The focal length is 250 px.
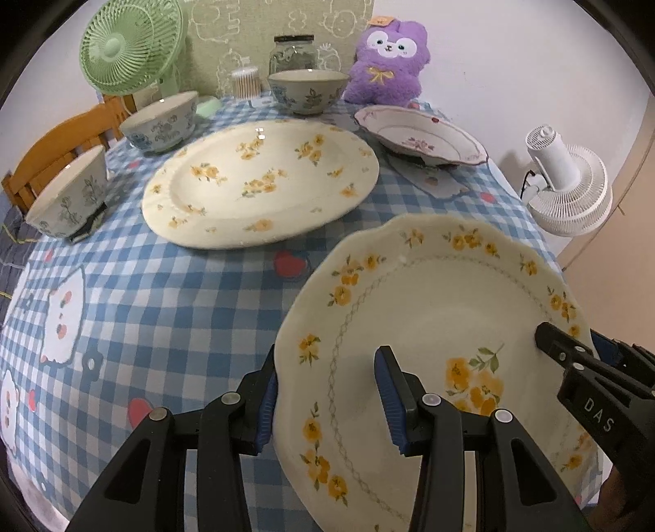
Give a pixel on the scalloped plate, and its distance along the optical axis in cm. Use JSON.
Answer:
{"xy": [430, 306], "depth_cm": 14.5}

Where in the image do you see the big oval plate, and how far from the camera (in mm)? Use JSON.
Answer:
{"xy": [261, 181], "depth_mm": 212}

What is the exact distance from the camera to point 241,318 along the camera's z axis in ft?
0.476

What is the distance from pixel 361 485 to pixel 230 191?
9.22 inches

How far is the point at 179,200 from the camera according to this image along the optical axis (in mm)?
168

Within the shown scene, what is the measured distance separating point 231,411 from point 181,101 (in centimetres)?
42.2

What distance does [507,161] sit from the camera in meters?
0.542

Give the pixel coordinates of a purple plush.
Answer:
(389, 61)

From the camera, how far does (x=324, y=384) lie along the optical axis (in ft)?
0.353

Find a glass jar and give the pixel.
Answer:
[293,51]

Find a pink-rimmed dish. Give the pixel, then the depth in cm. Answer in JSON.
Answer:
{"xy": [421, 135], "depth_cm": 29.8}

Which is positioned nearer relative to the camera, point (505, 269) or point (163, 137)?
point (505, 269)

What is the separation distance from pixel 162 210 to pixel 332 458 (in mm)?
188

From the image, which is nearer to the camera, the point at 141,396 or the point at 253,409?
the point at 253,409

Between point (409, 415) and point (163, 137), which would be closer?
point (409, 415)

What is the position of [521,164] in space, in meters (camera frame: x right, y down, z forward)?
(0.588, -0.374, 0.539)

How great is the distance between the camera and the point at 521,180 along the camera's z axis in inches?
23.22

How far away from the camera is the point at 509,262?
0.480 feet

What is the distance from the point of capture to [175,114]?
0.707 ft

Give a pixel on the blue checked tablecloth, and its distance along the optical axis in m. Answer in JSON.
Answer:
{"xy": [164, 306], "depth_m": 0.145}

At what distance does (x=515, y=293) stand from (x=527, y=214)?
169 mm

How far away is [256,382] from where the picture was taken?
85mm

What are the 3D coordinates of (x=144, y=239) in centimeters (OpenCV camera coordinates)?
(-16.5, -4.2, 17.7)
